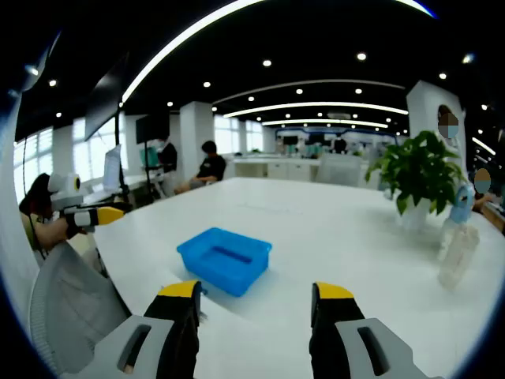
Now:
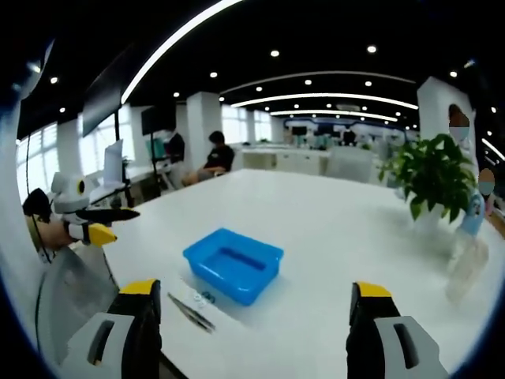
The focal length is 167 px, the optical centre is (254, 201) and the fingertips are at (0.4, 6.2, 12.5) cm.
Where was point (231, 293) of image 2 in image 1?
[222, 285]
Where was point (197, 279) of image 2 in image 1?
[190, 274]
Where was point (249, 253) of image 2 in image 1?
[240, 250]
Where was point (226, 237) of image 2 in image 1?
[218, 235]
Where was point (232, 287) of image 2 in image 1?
[223, 279]
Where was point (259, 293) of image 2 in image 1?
[250, 285]
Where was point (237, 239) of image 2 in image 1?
[228, 237]
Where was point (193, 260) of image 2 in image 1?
[186, 255]
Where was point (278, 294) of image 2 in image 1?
[269, 285]
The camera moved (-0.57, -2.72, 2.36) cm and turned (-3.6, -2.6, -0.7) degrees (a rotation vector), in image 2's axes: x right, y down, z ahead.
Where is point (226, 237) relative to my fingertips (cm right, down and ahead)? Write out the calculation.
In image 1: (218, 235)
Lens distortion: small
With the camera's turn undone = (218, 235) rotated by (3.6, 2.6, 0.7) degrees = (226, 224)
Disparity in y = 224 - 237 = -13 px
Pixels from centre = 224 - 201 = 23 px
Depth = (focal length × move down - pixels from centre × move ahead) / disparity = (167 × (-2.72) - 23 × 2.36) / (-13) = (-454.24 - 54.28) / (-13) = -508.52 / (-13) = 39.1 cm
Right of the camera ≈ -6.9 cm
Down from the camera ≈ 8.5 cm
Offset = (right, down, depth) - fingertips = (-6.9, 8.5, 39.1) - (0.4, 6.2, 12.5) = (-7.3, 2.3, 26.6) cm
Between the fingers? no
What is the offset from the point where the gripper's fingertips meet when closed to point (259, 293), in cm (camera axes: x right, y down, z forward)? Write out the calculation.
In image 1: (250, 285)
Lens distortion: too large to triangulate
Depth by eye ≈ 26.5 cm
Right of the camera ≈ 0.9 cm
Down from the camera ≈ 16.2 cm
Offset = (right, down, depth) - fingertips = (0.9, 16.2, 26.5) - (0.4, 6.2, 12.5) = (0.5, 10.0, 14.0) cm
Between the fingers? no
